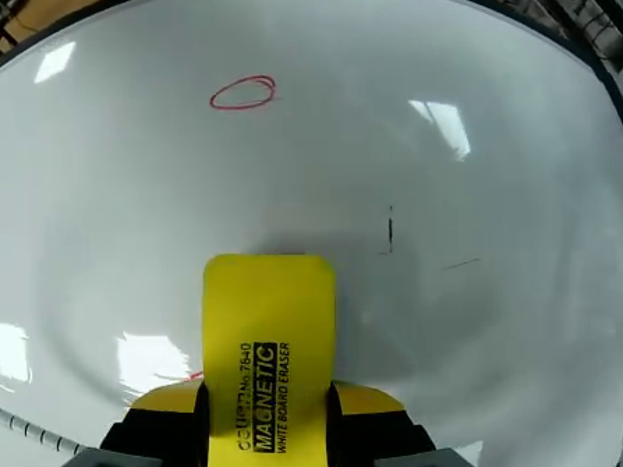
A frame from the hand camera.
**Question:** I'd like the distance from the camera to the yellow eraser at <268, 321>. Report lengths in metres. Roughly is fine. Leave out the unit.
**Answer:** 0.09

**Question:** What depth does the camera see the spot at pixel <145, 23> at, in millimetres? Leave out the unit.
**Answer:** 168

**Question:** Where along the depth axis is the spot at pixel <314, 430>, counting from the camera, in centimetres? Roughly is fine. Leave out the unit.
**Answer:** 8

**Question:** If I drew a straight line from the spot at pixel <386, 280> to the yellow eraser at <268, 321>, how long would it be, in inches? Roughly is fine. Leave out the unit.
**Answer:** 3

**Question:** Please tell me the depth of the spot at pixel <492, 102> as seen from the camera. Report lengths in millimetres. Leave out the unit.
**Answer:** 173

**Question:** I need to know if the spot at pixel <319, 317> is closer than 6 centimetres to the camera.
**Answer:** no

